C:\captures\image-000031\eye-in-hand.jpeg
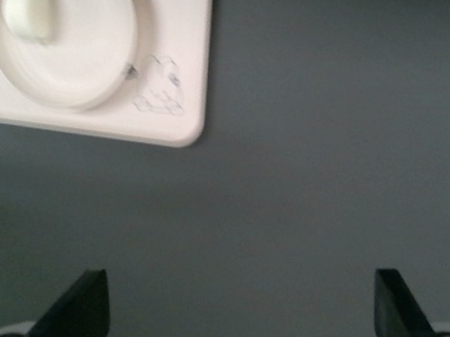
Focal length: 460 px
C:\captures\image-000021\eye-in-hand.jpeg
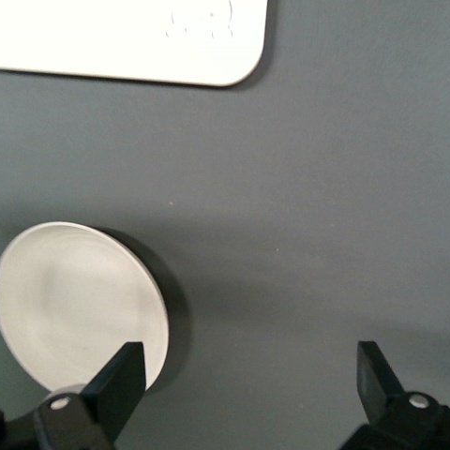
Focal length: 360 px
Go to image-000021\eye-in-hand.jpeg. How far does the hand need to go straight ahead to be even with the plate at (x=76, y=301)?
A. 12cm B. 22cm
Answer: B.
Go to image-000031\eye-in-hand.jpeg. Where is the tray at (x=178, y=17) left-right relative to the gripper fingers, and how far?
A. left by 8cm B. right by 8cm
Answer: A.
